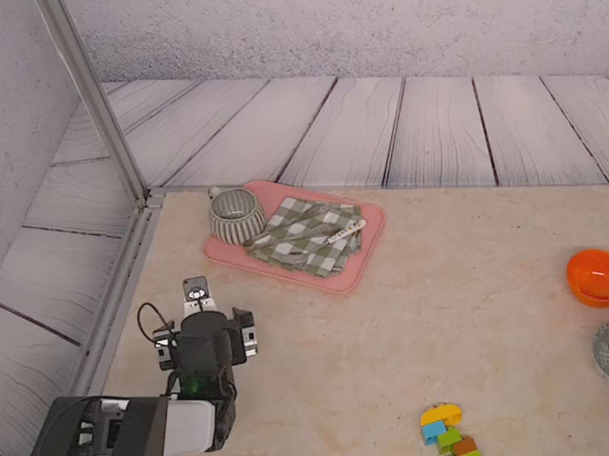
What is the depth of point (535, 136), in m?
1.177
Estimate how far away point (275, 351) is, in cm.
99.6
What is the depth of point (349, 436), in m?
0.906
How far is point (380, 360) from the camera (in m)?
0.987
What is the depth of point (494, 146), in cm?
120.3
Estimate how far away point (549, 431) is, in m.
0.910
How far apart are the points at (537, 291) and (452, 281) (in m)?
0.150
